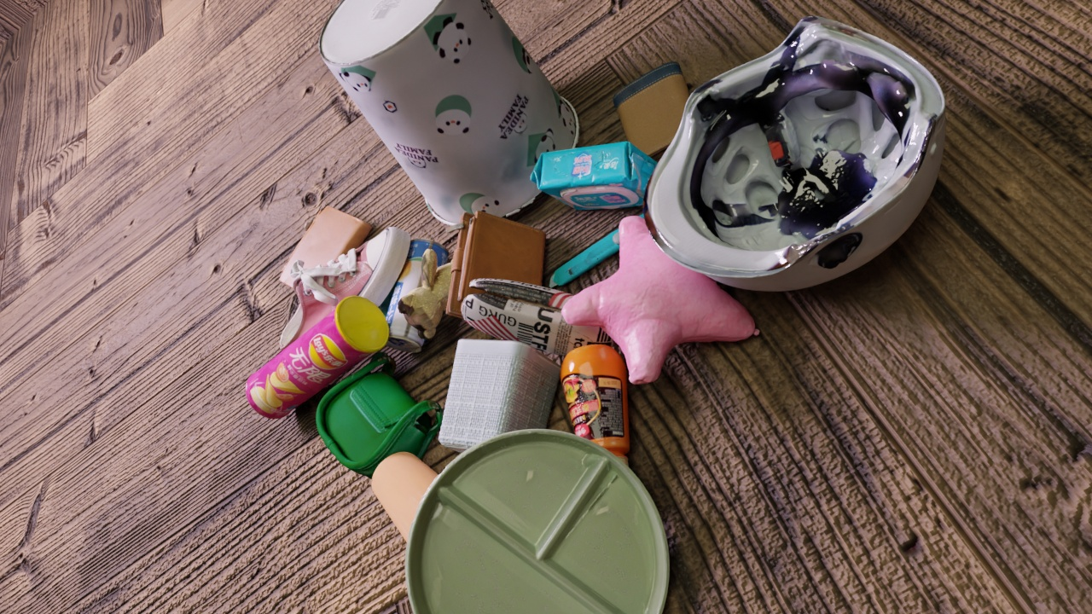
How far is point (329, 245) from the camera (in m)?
1.10
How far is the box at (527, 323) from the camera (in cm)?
81.8
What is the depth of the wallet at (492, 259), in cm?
88.4
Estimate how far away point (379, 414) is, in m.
0.86
